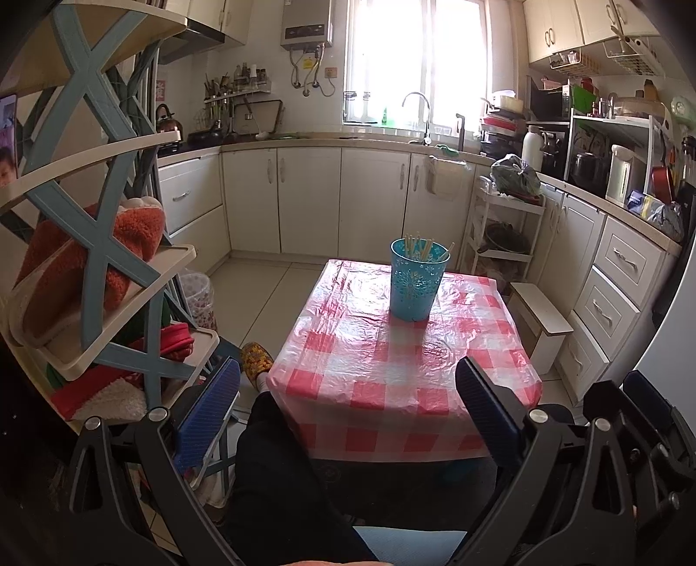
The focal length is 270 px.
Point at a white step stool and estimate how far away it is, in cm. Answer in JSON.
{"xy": [544, 322], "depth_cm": 85.1}
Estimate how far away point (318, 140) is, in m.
1.298
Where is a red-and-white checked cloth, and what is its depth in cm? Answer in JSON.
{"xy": [391, 365], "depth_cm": 48.2}
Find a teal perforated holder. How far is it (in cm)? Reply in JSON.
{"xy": [417, 285], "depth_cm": 54.3}
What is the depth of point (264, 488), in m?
0.278
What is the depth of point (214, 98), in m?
1.478
